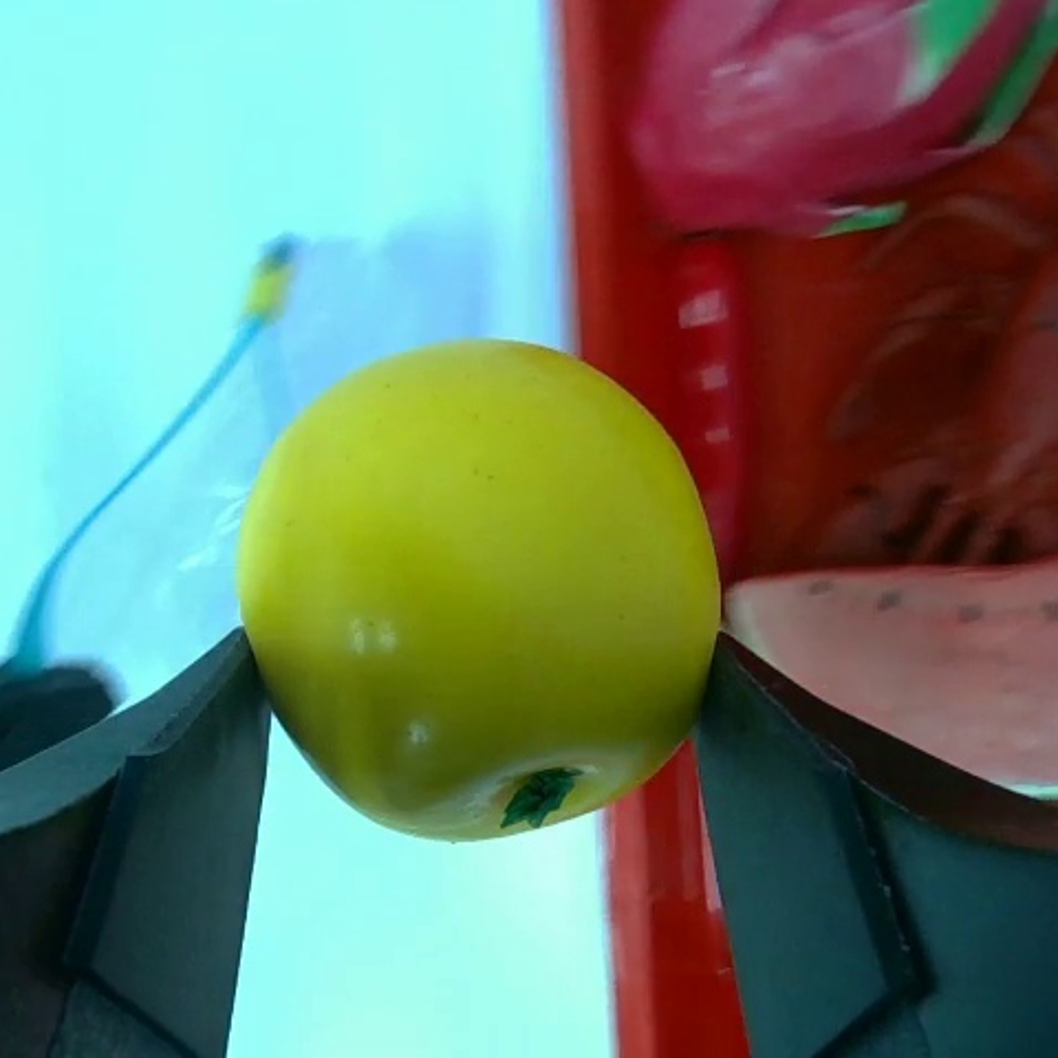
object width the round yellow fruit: 6.8 cm
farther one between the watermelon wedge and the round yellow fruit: the watermelon wedge
